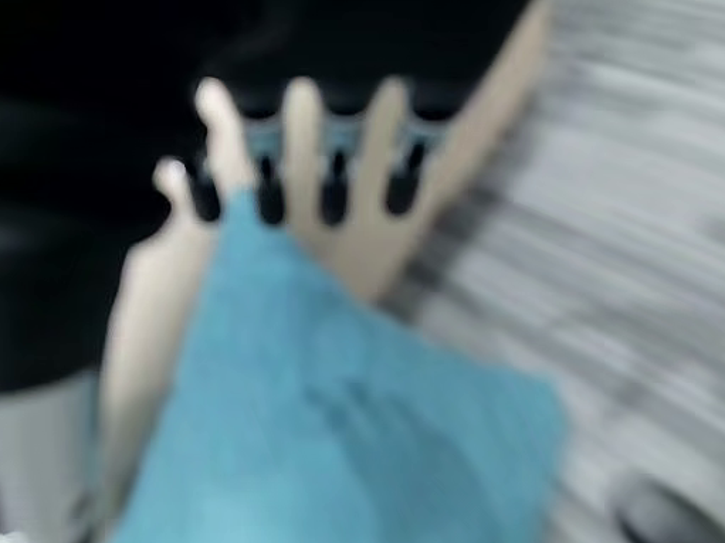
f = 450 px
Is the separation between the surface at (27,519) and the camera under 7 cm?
no

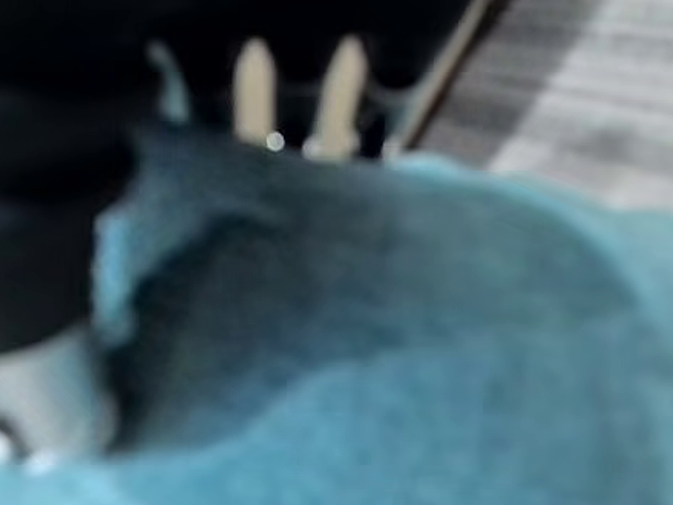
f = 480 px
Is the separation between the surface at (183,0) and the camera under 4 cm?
no

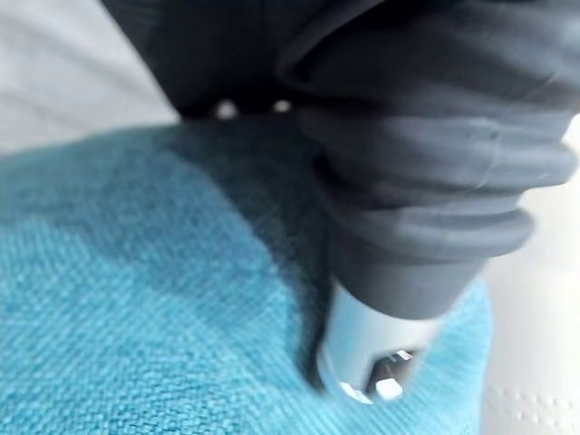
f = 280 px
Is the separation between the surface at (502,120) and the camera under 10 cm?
yes

